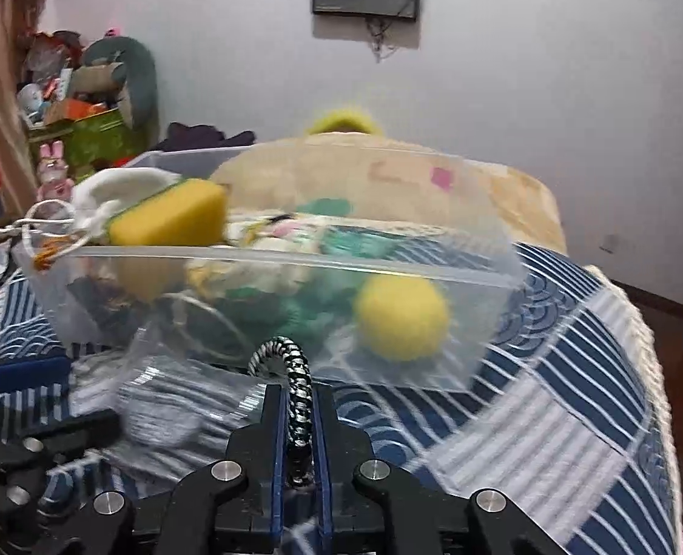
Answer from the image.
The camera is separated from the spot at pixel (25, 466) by 3.3 in.
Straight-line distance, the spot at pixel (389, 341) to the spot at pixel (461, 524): 3.8 in.
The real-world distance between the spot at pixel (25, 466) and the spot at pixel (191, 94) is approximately 68.7 in.
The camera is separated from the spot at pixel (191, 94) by 57.8 in.
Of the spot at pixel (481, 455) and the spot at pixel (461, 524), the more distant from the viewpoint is the spot at pixel (481, 455).
